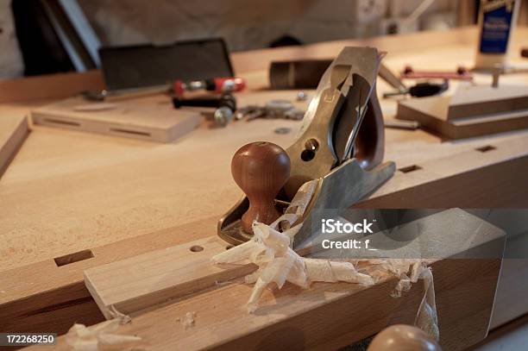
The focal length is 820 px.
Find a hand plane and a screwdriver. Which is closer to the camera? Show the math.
Hand plane: at (317, 153), depth ≈ 69.5 cm
Screwdriver: at (422, 90), depth ≈ 107.2 cm
Compare the depths: 69.5 < 107.2
Closer to the camera: hand plane
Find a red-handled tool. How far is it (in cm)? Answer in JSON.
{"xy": [210, 85], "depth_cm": 114.3}
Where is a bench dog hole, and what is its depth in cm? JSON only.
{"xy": [73, 258], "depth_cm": 66.3}
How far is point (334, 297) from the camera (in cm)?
59.6
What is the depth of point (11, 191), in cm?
78.9
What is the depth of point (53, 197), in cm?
77.3
